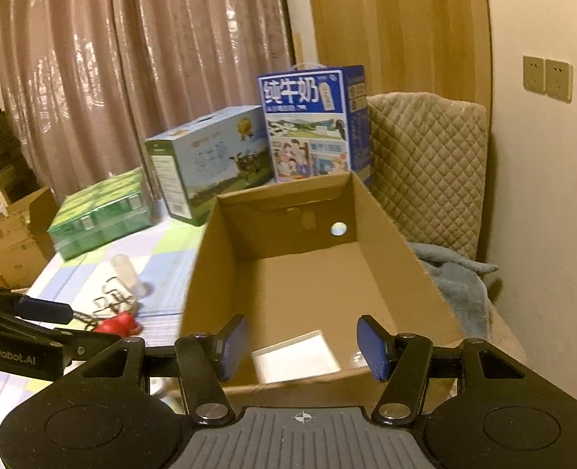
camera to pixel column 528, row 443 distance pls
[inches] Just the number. 1.4
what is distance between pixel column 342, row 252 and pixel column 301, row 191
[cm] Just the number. 12.5
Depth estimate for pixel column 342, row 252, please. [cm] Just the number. 51.3
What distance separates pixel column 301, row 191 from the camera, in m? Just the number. 0.470
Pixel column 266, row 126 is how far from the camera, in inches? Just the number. 30.3
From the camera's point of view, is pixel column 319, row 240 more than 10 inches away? Yes
